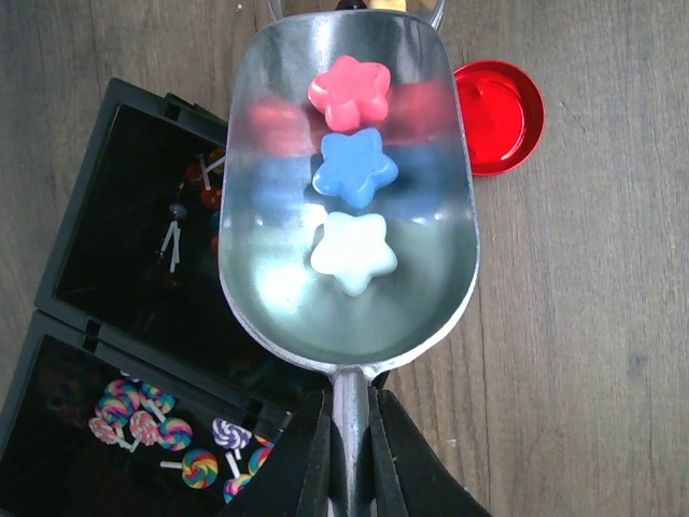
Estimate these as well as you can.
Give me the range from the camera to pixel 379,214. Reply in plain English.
Pixel 379,214 sits 11.6 cm from the camera.
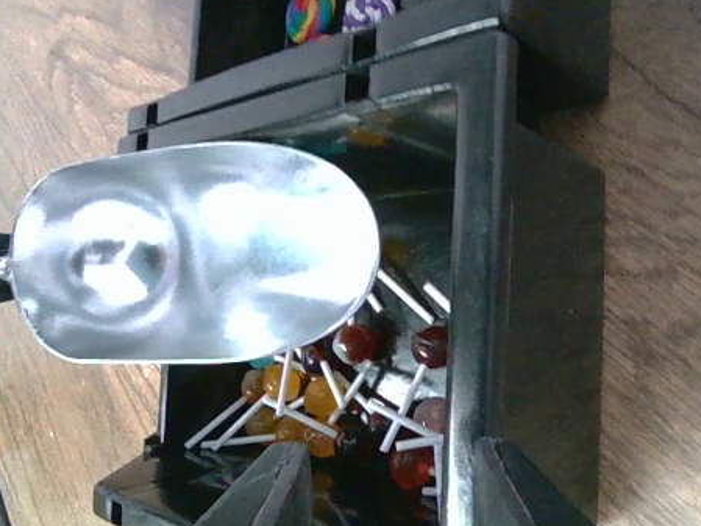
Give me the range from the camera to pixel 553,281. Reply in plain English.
Pixel 553,281 sits 12.8 cm from the camera.
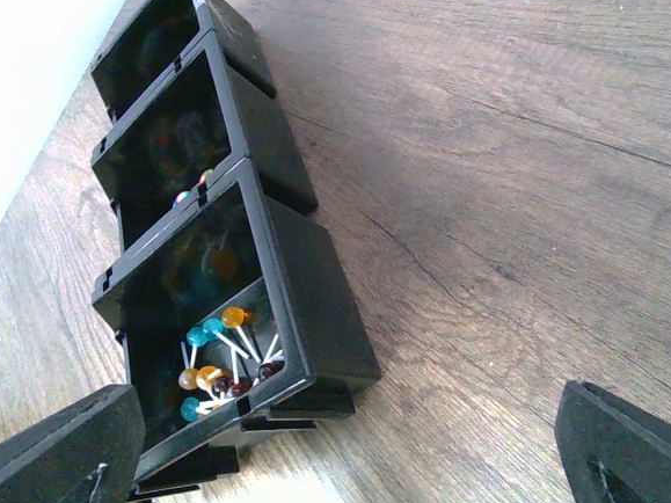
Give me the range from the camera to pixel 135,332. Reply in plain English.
Pixel 135,332 sits 30.9 cm from the camera.
